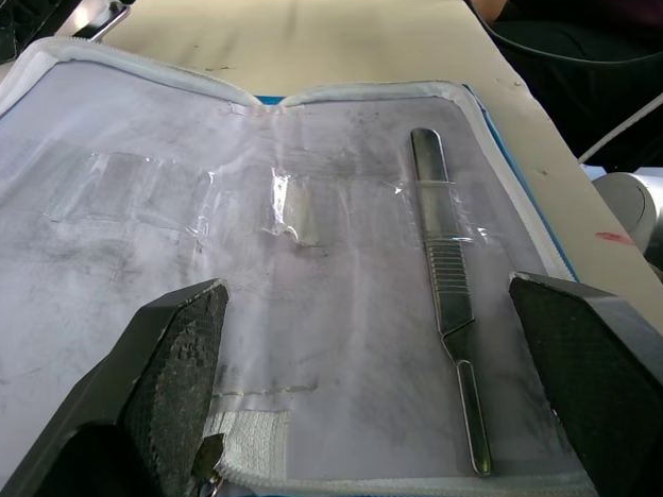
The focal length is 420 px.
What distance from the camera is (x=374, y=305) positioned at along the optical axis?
10.3cm

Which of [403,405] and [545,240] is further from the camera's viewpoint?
[545,240]

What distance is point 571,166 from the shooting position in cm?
15.0

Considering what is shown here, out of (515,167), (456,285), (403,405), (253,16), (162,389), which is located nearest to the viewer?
(162,389)

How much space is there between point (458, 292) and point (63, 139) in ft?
0.432

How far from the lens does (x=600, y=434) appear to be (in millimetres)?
66

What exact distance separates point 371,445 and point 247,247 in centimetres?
6.0

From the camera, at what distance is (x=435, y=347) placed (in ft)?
0.310

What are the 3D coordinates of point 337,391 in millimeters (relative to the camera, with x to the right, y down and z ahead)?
(1, 30, 87)

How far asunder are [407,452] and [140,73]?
0.172 meters

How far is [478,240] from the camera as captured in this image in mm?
117

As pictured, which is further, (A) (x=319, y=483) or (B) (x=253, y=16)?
(B) (x=253, y=16)

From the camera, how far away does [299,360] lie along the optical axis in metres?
0.092

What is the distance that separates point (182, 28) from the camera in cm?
25.9

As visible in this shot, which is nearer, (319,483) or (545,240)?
(319,483)

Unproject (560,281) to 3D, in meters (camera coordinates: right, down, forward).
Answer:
(0.048, 0.007, 0.088)

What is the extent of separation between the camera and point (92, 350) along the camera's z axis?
9.1 centimetres

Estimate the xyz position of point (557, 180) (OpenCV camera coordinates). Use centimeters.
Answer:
(7.8, -2.4, 14.4)

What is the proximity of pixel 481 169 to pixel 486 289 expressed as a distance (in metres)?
0.052

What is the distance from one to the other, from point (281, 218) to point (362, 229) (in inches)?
0.94

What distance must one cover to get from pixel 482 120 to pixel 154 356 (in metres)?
0.145

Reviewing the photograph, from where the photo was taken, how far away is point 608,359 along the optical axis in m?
0.065

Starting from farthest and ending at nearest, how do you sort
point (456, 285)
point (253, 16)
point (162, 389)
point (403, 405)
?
point (253, 16) > point (456, 285) > point (403, 405) > point (162, 389)
